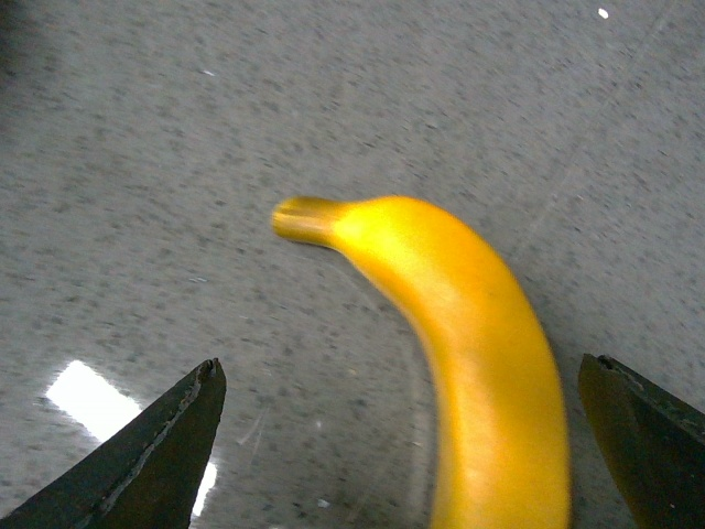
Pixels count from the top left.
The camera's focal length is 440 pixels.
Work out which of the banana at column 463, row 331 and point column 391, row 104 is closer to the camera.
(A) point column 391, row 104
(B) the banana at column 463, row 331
B
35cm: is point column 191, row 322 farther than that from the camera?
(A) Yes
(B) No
B
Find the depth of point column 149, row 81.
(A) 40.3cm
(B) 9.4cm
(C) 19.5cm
C
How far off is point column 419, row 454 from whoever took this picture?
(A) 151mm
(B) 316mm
A
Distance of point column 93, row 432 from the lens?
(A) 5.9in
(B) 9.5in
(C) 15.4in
A
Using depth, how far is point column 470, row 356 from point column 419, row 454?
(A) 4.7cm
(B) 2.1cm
A
